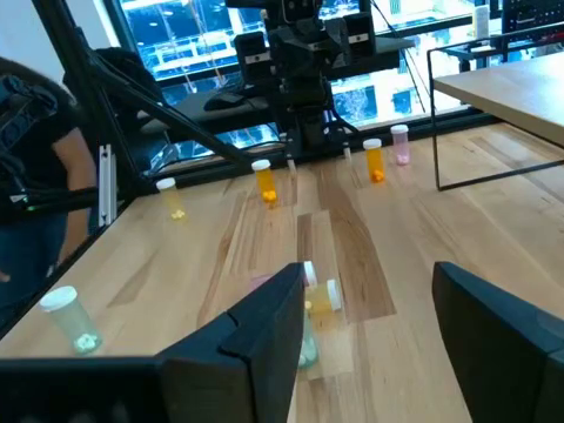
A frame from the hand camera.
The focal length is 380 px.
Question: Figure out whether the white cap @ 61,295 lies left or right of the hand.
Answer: Left.

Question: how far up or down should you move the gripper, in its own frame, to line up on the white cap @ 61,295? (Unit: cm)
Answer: Down by 13.1 cm.

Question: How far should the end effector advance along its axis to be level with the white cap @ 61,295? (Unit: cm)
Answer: 19.0 cm.

